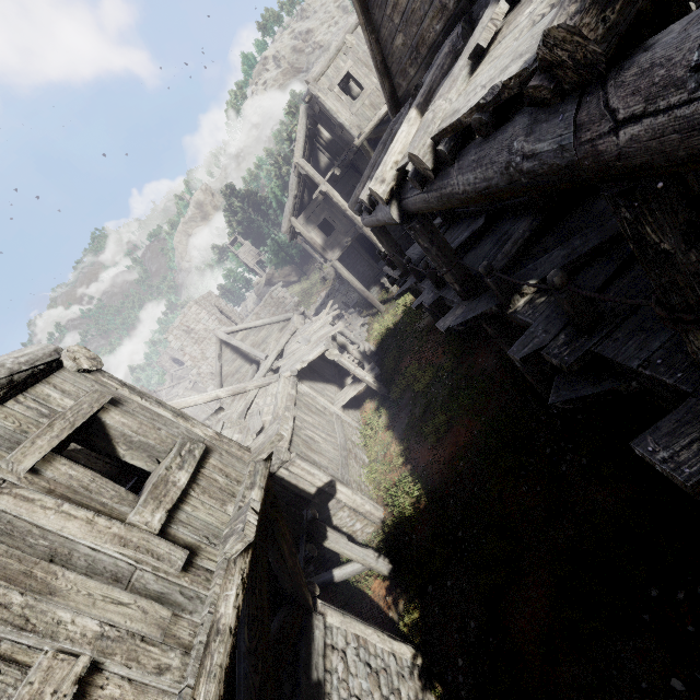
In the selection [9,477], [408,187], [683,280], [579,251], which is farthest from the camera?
[408,187]

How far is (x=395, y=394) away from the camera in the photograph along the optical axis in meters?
14.8

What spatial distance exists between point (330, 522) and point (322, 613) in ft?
17.1

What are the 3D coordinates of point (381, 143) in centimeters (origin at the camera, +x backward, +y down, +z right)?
(-954, -562, 85)

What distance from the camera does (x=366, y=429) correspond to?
1500cm

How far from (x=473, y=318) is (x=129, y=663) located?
571 centimetres

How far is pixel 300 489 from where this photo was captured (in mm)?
11086

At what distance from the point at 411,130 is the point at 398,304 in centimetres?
1514

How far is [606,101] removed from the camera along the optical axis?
1.80 meters

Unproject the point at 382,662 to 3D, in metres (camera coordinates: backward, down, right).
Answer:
(-6.59, 5.88, 0.61)

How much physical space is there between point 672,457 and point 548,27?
2.92 metres

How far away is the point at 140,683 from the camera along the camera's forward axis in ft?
8.05

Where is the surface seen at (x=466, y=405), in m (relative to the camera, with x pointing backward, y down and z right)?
(-9.82, 1.55, 3.27)

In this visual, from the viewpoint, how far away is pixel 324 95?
14.5m

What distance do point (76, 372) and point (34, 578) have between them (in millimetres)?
2460

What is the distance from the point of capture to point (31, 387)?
3.71 meters

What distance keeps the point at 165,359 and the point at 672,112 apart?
239ft

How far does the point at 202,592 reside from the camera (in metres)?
3.20

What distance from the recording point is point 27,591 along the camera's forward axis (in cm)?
244

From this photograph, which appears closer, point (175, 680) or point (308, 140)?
point (175, 680)

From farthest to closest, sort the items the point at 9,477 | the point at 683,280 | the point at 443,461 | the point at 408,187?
the point at 443,461 → the point at 408,187 → the point at 9,477 → the point at 683,280

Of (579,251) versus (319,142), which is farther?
(319,142)

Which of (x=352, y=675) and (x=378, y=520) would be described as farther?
(x=378, y=520)
